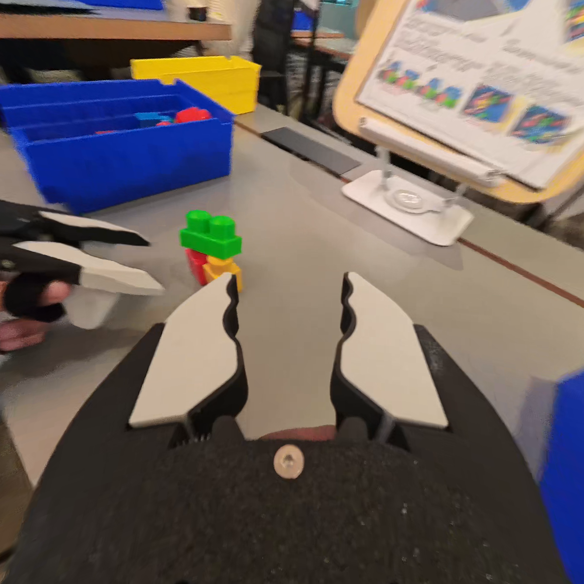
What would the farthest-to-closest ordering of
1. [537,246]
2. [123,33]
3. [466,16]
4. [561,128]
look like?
[123,33], [537,246], [466,16], [561,128]

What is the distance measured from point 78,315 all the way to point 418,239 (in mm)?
470

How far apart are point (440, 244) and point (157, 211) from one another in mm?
472

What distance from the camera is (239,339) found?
27.2 cm

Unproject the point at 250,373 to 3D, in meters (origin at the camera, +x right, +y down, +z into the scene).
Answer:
(-0.043, 0.084, 0.250)

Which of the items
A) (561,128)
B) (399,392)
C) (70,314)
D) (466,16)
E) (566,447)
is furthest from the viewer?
(466,16)

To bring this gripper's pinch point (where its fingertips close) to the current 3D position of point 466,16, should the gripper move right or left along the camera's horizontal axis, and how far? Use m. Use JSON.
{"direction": "right", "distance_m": 0.218}

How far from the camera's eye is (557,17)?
26.9 cm

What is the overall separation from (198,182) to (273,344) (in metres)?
0.352

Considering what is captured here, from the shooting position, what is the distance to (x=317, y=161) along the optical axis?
1.875 feet

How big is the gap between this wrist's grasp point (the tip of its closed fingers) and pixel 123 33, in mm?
801

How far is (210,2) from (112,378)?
120.5cm

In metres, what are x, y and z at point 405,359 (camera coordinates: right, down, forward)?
(0.036, 0.021, 0.076)

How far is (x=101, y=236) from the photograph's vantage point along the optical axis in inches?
9.91

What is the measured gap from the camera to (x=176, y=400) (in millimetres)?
64

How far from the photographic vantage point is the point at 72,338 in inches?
9.87

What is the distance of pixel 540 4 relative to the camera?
0.273m

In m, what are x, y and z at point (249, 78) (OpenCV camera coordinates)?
(-0.110, -0.559, 0.641)

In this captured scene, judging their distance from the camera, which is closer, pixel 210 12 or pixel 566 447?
pixel 566 447

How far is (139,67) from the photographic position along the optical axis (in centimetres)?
53.7

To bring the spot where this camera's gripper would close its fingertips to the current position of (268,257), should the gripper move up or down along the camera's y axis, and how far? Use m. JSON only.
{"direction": "up", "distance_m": 0.041}

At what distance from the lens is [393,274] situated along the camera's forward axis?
367 millimetres

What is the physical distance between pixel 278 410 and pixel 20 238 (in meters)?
0.248

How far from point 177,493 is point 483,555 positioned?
2.03 inches

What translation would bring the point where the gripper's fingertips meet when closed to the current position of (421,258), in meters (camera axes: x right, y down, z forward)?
(0.210, -0.044, 0.252)

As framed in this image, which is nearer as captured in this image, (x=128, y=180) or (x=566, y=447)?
(x=566, y=447)

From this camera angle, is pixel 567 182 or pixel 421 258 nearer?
pixel 567 182
